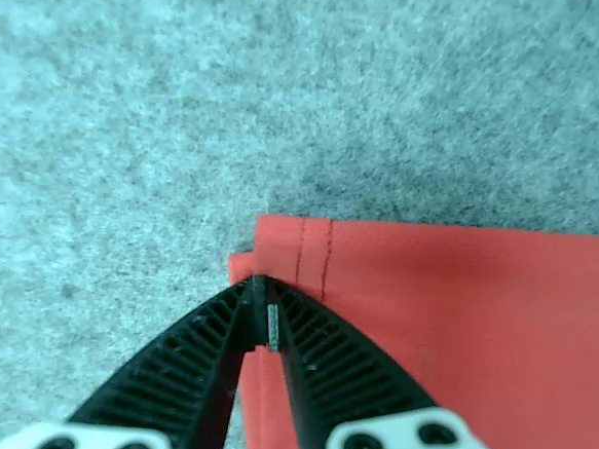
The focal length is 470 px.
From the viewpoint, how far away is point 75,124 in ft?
0.346

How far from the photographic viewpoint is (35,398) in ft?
0.443

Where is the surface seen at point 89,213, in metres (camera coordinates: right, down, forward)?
(-0.052, -0.003, 0.114)

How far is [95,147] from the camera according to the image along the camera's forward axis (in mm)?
108

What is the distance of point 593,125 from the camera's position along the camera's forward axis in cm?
11.2

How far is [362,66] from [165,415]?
8.1 centimetres

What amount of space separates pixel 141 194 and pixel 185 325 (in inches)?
1.35

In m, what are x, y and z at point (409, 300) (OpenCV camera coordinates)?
(0.028, 0.019, 0.121)

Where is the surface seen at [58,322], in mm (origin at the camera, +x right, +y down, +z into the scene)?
(-65, 26, 125)

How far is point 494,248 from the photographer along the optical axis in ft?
0.378

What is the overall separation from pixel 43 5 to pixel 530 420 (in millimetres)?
161

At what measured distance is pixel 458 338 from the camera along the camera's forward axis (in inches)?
4.93

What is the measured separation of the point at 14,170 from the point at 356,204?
0.269ft

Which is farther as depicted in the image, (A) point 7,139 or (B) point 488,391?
(B) point 488,391

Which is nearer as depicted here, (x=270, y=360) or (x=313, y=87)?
(x=313, y=87)

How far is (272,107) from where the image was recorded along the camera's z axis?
0.106 metres

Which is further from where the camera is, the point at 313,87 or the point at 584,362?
the point at 584,362

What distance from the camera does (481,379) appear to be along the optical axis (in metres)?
0.130

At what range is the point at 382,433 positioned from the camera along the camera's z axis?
0.074 m

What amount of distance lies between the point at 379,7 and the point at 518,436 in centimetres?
12.2

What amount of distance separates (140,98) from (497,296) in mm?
99
